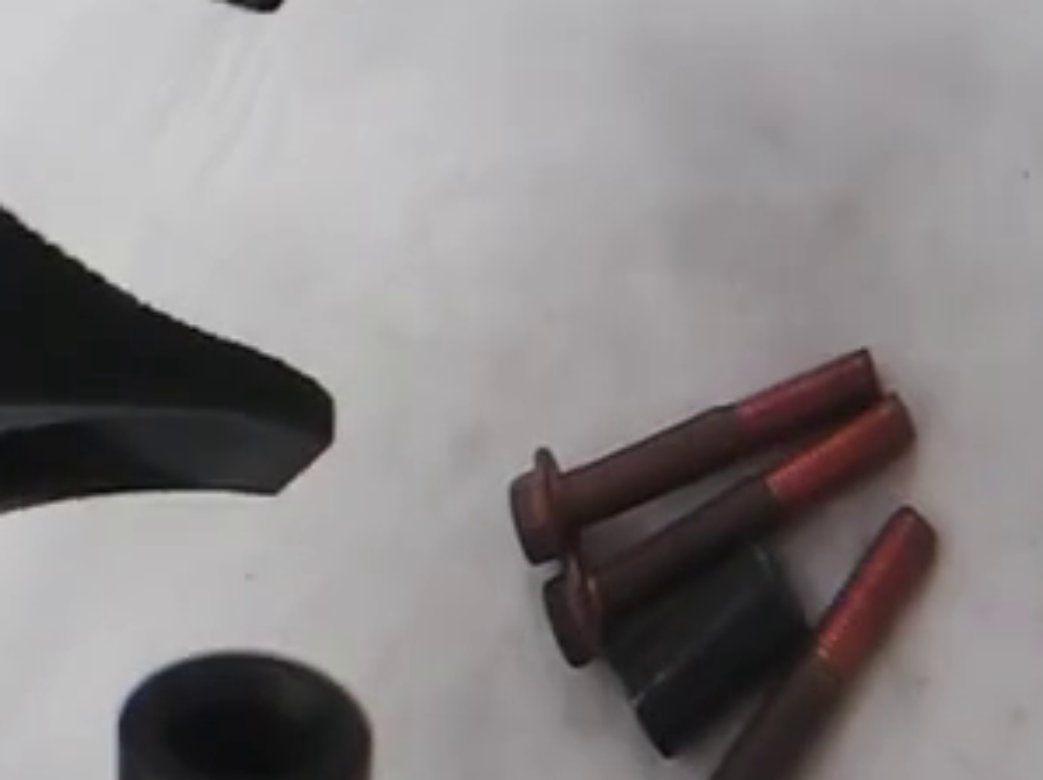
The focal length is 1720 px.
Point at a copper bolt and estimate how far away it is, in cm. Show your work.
Pixel: (551, 501)
Opposite edges: (517, 519), (867, 351)
Span in the image = sqrt((867 - 517)^2 + (519 - 351)^2) = 388 px
Actual span: about 6.9 cm
Depth = focal length * actual span / span in the image = 1720 * 6.9 / 388 = 30.6 cm
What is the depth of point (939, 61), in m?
0.325
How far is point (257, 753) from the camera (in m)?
0.109
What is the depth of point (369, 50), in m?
0.399
